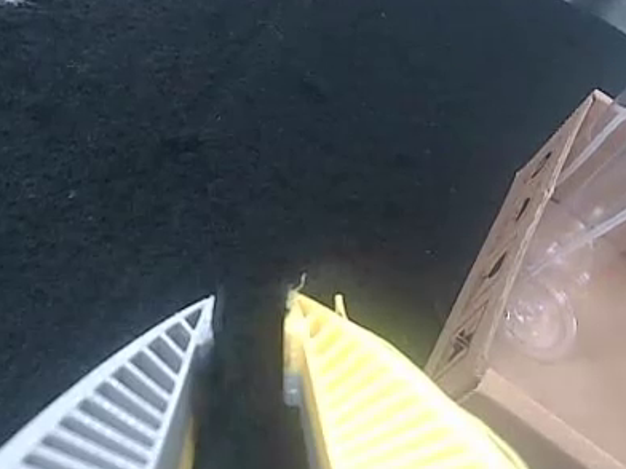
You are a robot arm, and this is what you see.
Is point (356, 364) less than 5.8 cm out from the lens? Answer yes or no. No.
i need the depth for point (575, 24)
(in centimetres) Roughly 42.6 cm from the viewpoint.
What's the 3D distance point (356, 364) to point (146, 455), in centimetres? 3.7 cm or so.
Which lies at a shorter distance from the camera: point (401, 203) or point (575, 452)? Should be point (575, 452).
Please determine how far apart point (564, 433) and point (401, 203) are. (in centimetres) I get 12.9 cm.
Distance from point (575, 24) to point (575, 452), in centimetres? About 31.9 cm apart.
